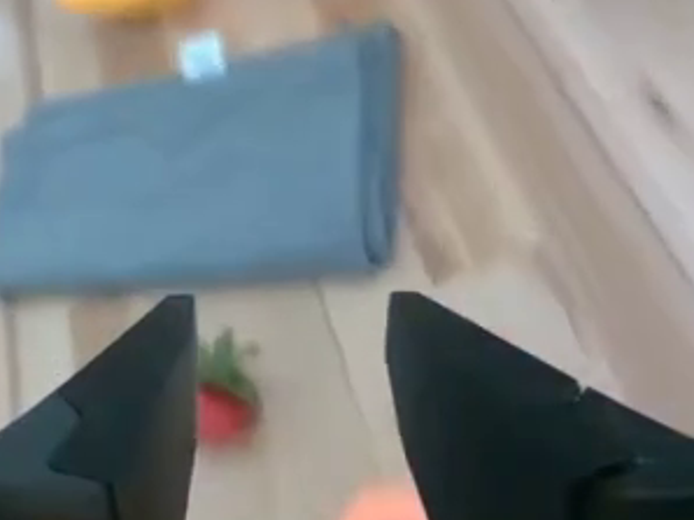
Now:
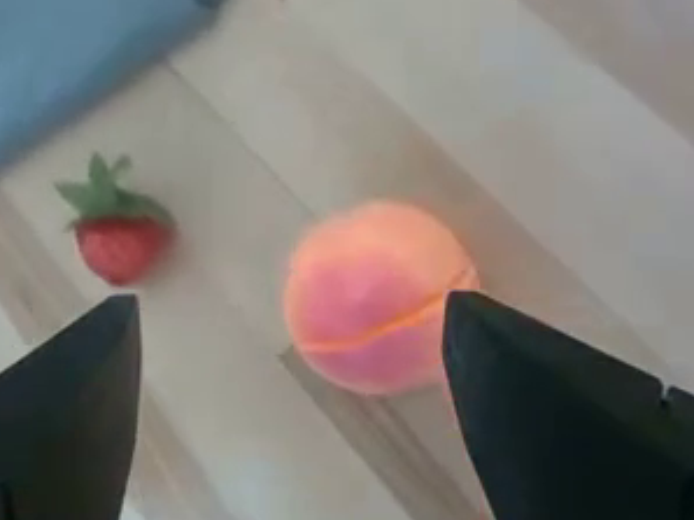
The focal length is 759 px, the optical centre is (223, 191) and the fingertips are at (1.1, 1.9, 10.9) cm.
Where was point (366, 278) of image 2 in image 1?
out of view
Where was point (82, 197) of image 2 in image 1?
[203, 358]
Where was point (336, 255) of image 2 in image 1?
out of view
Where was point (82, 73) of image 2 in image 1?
[248, 259]
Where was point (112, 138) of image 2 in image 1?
[247, 321]
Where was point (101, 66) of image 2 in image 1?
[266, 262]
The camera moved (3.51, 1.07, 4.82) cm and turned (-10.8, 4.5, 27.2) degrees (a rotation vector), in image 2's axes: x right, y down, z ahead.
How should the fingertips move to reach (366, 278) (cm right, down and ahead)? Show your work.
Match in image 1: out of view, so can't triangulate
Depth by eye ~ 19.1 cm
Right of the camera = (x - centre x) * depth / focal length = (366 - 223) * 19.1 / 759 = 3.6 cm
Down from the camera = (y - centre y) * depth / focal length = (278 - 191) * 19.1 / 759 = 2.2 cm
Offset = (right, down, depth) - fingertips = (3.6, 2.2, 19.1) - (1.1, 1.9, 10.9) = (2.5, 0.3, 8.2) cm
Is that point where the fingertips would close? no
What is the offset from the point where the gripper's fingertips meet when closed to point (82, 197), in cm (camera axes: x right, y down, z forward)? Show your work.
Match in image 1: (203, 358)
Lens distortion: small
With the camera's turn undone = (203, 358) rotated by (10.8, -4.5, -27.2) degrees = (190, 222)
Shift in x = 190 - 82 = 108 px
Pixels from centre = 190 - 223 = -33 px
Depth = (focal length * move right - pixels from centre * move ahead) / shift = (759 * 3.51 - (-33) * 4.82) / 108 = (2664.09 - (-159.06)) / 108 = 2823.15 / 108 = 26.1 cm
Right of the camera = (x - centre x) * depth / focal length = (82 - 223) * 26.1 / 759 = -4.8 cm
Down from the camera = (y - centre y) * depth / focal length = (197 - 191) * 26.1 / 759 = 0.2 cm
Offset = (right, down, depth) - fingertips = (-4.8, 0.2, 26.1) - (1.1, 1.9, 10.9) = (-5.9, -1.7, 15.2) cm
Is that point where the fingertips would close? no
